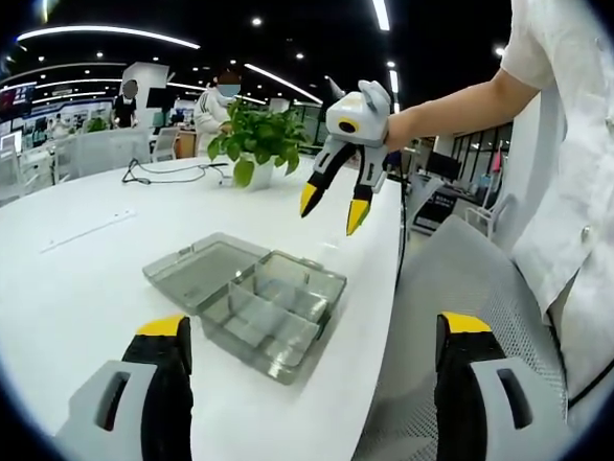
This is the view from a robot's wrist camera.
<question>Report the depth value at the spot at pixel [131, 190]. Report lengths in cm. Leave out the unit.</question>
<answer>52.7</answer>
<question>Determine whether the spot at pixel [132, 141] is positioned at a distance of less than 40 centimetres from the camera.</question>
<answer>No.</answer>
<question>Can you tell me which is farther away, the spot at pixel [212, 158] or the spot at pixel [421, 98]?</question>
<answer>spot at pixel [421, 98]</answer>
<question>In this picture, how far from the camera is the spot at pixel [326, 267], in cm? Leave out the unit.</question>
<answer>38.5</answer>
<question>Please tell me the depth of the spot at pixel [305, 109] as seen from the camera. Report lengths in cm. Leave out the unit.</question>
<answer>474.3</answer>
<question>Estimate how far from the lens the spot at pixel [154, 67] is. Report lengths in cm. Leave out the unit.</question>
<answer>286.8</answer>
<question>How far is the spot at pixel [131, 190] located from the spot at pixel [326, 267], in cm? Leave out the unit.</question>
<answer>63.8</answer>
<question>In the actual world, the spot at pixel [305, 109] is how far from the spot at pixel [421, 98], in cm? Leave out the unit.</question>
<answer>277.3</answer>
